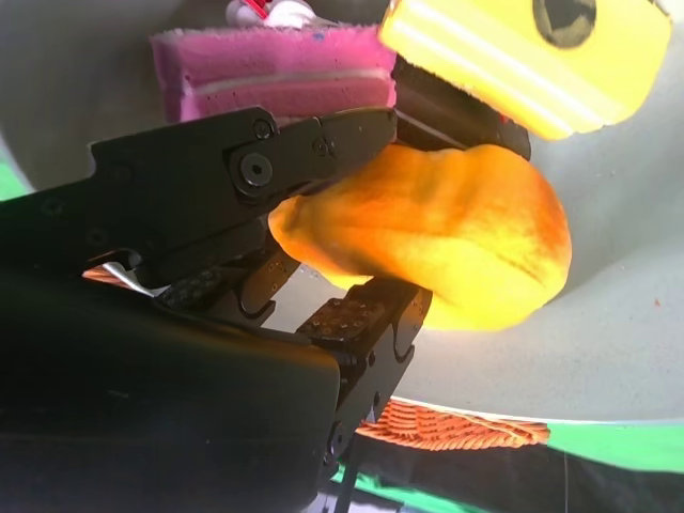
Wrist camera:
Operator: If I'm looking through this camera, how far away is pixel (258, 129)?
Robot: 82 mm
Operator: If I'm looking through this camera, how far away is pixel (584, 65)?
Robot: 108 mm
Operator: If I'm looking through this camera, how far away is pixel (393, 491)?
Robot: 785 mm
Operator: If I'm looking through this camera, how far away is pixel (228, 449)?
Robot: 62 mm
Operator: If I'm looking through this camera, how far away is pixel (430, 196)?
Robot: 125 mm
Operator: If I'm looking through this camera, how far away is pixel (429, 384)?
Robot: 179 mm
